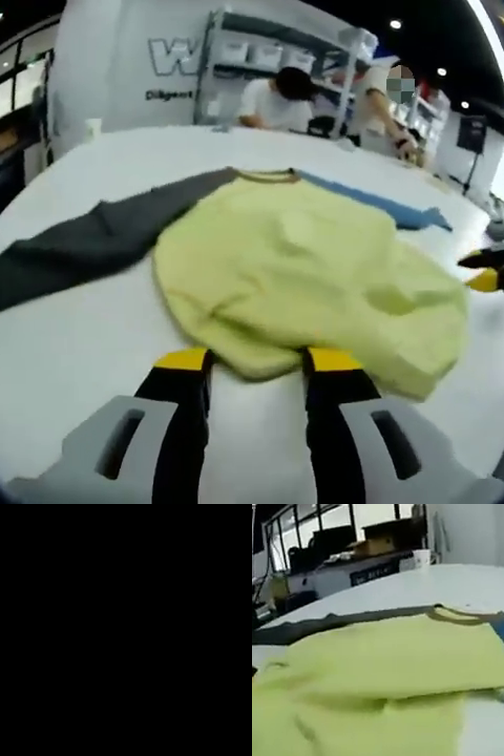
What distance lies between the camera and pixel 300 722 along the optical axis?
0.747ft

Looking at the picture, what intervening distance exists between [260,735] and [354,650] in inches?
6.54

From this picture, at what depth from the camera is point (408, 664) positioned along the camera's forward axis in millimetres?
285

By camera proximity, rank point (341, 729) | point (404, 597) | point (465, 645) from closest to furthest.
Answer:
1. point (341, 729)
2. point (465, 645)
3. point (404, 597)

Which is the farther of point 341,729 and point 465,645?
point 465,645

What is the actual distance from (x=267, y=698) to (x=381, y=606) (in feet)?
1.083

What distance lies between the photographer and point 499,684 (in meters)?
0.209

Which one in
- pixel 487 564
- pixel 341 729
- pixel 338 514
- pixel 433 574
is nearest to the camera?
pixel 341 729

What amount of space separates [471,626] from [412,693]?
179 millimetres

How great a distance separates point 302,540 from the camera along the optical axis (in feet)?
18.199

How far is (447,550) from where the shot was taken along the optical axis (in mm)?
2622

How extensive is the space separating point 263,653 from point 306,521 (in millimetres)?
5642

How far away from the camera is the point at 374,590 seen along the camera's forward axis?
0.769 m

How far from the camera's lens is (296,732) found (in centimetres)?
21.5

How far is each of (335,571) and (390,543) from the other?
1.961ft

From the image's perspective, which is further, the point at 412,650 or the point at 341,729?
the point at 412,650

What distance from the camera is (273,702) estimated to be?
274 millimetres

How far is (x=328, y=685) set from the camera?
0.275 metres

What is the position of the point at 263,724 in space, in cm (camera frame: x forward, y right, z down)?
(23.7, -12.2, 8.8)

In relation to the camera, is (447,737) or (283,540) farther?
(283,540)

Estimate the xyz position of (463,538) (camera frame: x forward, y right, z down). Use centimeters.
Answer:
(245.9, 80.2, -98.6)

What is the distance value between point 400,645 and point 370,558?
2.140m

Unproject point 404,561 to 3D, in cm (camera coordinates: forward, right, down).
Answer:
(258.7, 24.3, -70.8)
